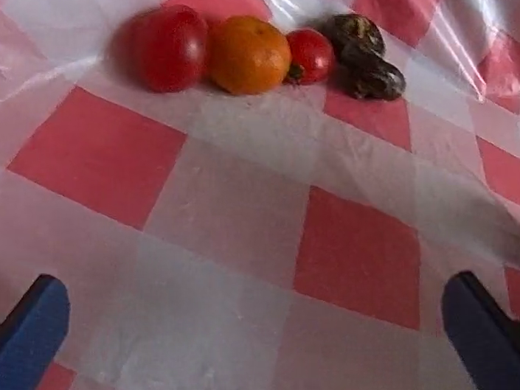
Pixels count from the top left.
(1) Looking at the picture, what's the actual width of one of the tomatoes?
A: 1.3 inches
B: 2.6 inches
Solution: A: 1.3 inches
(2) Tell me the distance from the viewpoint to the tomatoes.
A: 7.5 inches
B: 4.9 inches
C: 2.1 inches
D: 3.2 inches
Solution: A: 7.5 inches
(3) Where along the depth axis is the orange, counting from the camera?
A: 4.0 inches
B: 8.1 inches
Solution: B: 8.1 inches
